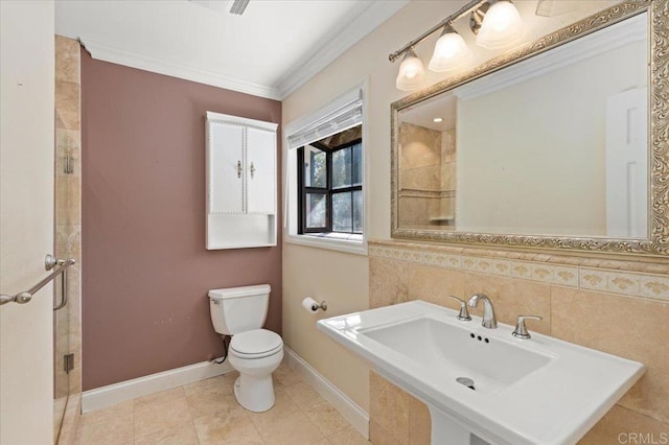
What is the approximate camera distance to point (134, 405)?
2.10 meters

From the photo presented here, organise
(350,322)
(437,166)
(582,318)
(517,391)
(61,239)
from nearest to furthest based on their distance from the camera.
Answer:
(517,391) < (582,318) < (350,322) < (437,166) < (61,239)

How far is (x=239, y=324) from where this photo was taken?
240 centimetres

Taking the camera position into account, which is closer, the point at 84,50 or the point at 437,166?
the point at 437,166

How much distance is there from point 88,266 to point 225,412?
1299 millimetres

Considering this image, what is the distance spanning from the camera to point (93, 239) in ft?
6.84

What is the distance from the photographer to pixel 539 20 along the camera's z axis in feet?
3.48

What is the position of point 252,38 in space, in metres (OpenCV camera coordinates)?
(-0.52, -1.17, 2.01)

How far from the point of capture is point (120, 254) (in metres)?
2.18

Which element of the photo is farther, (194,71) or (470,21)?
(194,71)

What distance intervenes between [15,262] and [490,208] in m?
1.45

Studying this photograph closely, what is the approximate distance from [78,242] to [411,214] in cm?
204

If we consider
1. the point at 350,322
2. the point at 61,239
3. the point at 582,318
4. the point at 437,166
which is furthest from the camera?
the point at 61,239

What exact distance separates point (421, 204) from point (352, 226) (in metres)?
0.99

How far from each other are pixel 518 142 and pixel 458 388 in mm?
861

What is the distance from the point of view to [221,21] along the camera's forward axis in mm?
1835

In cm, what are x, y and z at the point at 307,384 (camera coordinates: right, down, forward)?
(-20, 120, 233)

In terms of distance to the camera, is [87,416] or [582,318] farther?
[87,416]

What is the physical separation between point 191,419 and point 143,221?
1.34 metres

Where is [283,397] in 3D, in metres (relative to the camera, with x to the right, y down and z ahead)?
(-0.35, 1.20, 2.18)

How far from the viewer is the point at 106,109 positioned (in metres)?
2.12

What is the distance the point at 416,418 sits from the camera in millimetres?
1480

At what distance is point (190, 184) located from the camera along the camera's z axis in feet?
7.88
